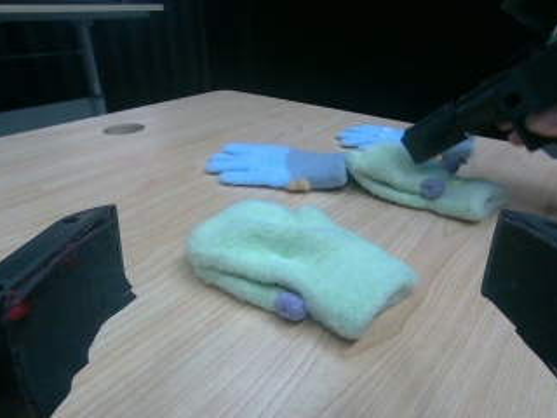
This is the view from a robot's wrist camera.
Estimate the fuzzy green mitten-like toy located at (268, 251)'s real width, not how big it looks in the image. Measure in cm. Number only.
10.3

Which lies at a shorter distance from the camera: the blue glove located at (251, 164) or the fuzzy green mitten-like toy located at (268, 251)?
fuzzy green mitten-like toy

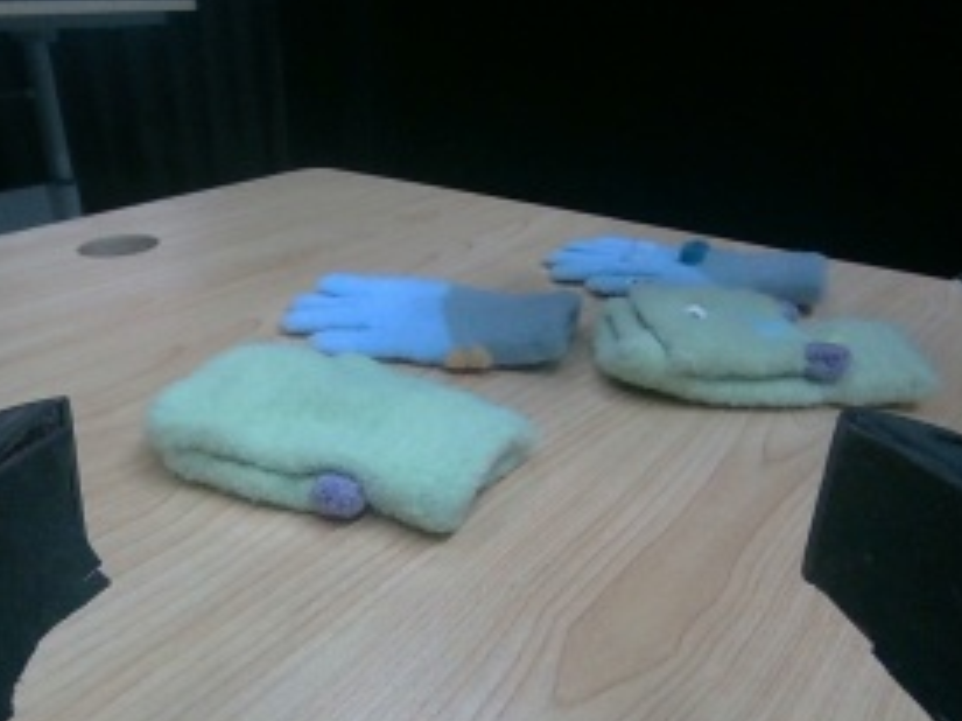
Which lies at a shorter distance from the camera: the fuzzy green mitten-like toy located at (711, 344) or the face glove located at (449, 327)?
fuzzy green mitten-like toy

